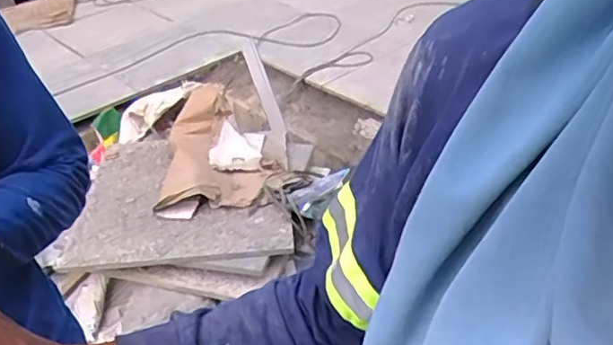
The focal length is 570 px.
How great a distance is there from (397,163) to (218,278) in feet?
3.807

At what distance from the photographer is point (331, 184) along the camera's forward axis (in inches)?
62.83

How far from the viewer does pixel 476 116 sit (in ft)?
0.728

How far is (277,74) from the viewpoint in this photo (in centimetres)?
262.9

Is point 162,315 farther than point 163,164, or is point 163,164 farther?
point 163,164

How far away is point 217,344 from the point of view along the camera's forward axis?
0.442 m

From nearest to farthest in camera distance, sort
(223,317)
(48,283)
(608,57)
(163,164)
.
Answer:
1. (608,57)
2. (223,317)
3. (48,283)
4. (163,164)

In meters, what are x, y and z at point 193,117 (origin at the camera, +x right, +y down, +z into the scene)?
(-0.344, -0.168, 1.731)

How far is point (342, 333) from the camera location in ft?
1.482

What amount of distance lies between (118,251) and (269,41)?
1708 millimetres

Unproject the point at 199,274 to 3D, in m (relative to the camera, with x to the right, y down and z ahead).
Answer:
(-0.267, 0.254, 1.416)

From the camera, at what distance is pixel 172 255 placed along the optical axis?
142.1 cm

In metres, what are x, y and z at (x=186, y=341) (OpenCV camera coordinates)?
(-0.093, 0.130, 0.436)

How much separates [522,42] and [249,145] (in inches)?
59.64

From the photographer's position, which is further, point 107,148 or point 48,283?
point 107,148

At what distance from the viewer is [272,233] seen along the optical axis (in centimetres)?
144.1

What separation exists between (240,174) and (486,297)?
1.428m

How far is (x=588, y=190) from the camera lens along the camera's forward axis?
0.174 metres

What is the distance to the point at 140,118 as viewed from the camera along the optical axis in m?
1.866

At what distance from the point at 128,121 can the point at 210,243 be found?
64.9 centimetres

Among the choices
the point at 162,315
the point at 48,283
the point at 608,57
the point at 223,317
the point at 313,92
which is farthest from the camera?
the point at 313,92

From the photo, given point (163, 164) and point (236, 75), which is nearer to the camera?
point (163, 164)

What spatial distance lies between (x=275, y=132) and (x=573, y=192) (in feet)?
5.558
